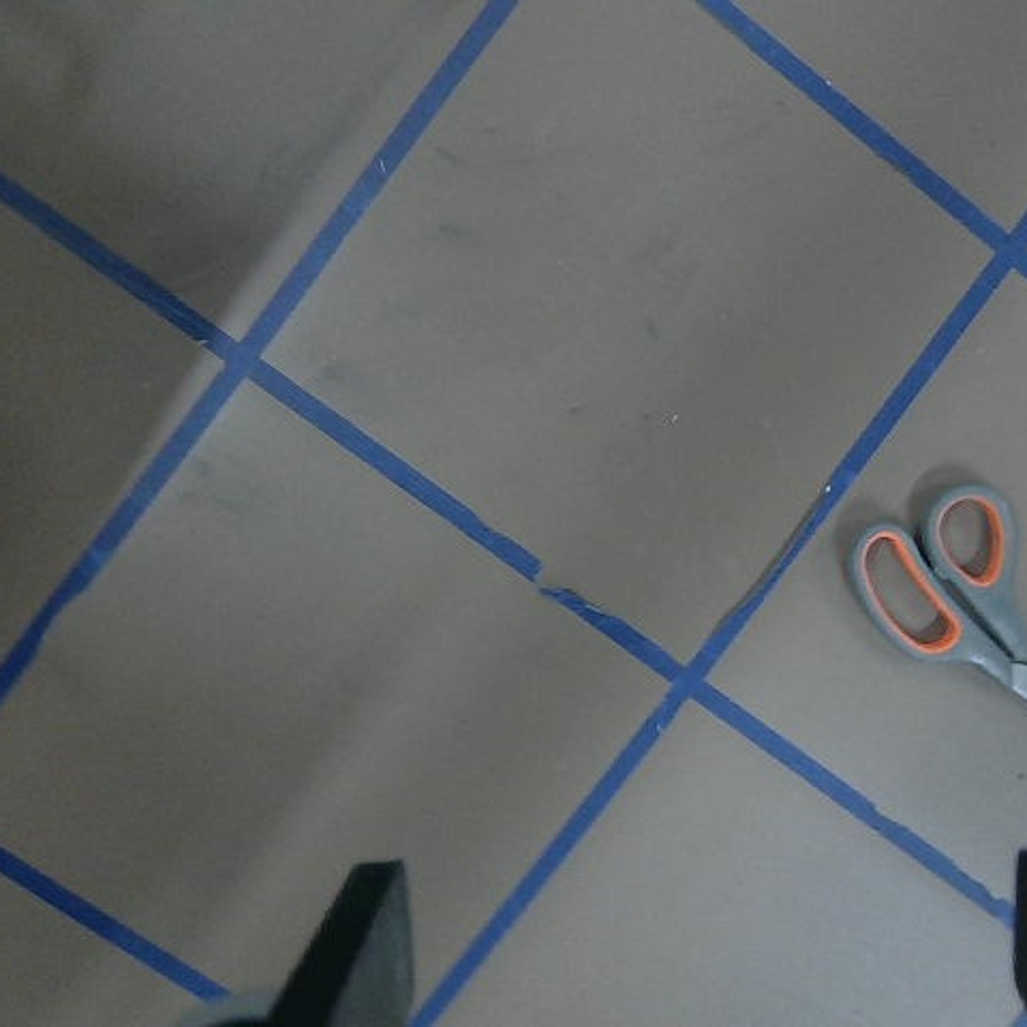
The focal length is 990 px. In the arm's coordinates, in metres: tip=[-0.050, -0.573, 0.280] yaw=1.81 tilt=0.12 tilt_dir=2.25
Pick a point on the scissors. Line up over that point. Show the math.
Scissors: at (976, 630)
Where the gripper would land: (594, 615)
Gap right in the image ~ 0.171 m
Gap up in the image ~ -0.012 m
Image right, in the arm's axes = (cos(yaw), sin(yaw)) = (cos(1.81), sin(1.81)) = (-0.237, 0.972)
Image up, in the arm's axes = (-sin(yaw), cos(yaw)) = (-0.972, -0.237)
Move = gap right * image right + gap up * image up = 0.171 * (-0.237, 0.972) + (-0.012) * (-0.972, -0.237) = (-0.029, 0.169) m
New position = tip + move = (-0.050, -0.573) + (-0.029, 0.169) = (-0.079, -0.404) m
Length of the move = sqrt((-0.029)**2 + 0.169**2) = 0.171 m
Lined up before the move (within 0.02 m)? 0.171 >= 0.02, so no
